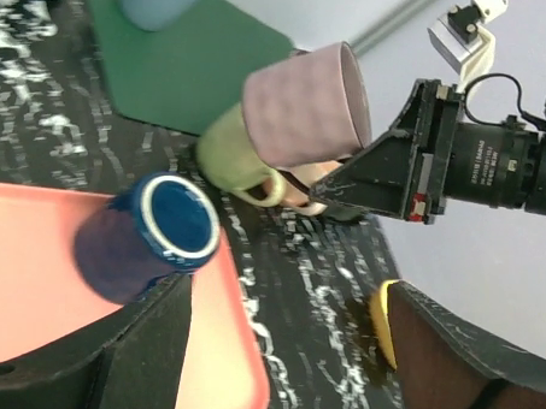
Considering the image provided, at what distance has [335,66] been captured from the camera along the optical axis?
0.340 metres

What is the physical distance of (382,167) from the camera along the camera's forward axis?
34.3 cm

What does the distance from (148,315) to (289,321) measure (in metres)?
0.446

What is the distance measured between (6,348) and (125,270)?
90 mm

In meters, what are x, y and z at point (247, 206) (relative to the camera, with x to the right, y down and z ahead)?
(-0.030, 0.003, 0.577)

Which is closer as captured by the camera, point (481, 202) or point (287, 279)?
point (481, 202)

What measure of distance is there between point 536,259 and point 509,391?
2.546 feet

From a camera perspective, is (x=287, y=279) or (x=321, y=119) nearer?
(x=321, y=119)

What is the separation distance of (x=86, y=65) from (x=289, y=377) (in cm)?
38.5

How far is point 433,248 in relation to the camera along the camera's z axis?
0.840 metres

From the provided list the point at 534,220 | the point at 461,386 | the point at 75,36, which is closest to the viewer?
the point at 461,386

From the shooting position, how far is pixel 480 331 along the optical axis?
0.098m

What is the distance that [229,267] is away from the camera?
0.490 metres

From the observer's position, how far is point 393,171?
0.340m

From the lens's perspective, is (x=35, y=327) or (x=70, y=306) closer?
(x=35, y=327)

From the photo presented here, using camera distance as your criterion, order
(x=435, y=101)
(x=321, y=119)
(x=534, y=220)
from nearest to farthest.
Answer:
(x=435, y=101) < (x=321, y=119) < (x=534, y=220)

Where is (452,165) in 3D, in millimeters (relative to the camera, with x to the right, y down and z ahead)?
(124, -27, 318)

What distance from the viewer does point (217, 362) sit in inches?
16.93

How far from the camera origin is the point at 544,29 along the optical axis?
0.758 meters

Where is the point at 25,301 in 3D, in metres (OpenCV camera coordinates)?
(-0.173, 0.068, 0.334)

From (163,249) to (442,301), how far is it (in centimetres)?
63.3

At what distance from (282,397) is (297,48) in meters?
0.690

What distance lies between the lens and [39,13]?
477 millimetres
